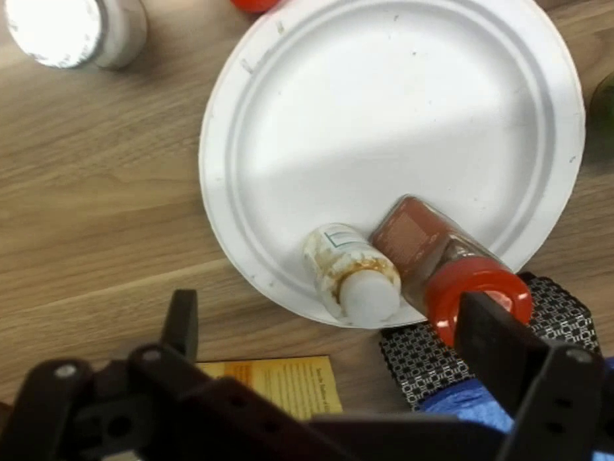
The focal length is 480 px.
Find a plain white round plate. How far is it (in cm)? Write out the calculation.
Position in the image: (374, 105)
Endpoints: (199, 163), (580, 163)
Size in pixels = 580 - 199 = 381 px
Physical size: about 21.9 cm
Depth = focal length * physical size / size in pixels = 480 * 21.9 / 381 = 27.6 cm
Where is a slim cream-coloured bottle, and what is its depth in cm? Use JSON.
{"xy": [351, 263], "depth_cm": 23.9}
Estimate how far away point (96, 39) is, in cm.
20.3
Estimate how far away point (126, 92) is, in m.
0.29
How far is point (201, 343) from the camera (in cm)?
35.7
